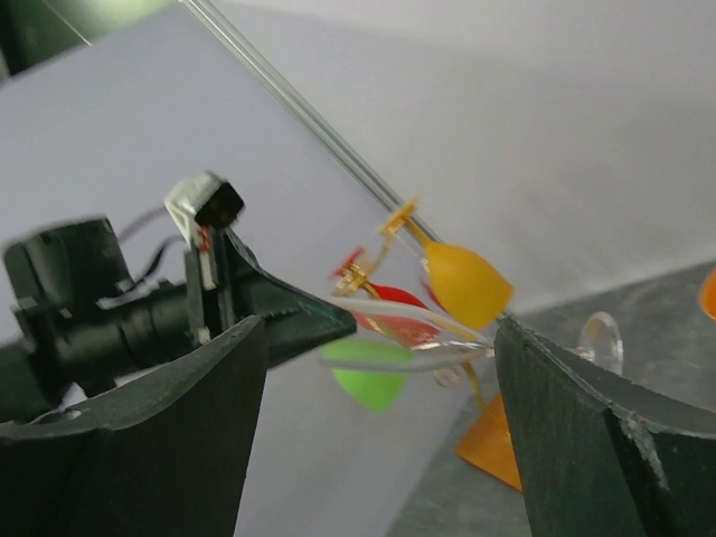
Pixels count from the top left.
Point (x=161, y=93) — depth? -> About 89.6cm
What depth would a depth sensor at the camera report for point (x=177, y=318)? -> About 34.2cm
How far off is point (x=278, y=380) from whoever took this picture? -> About 83.4cm
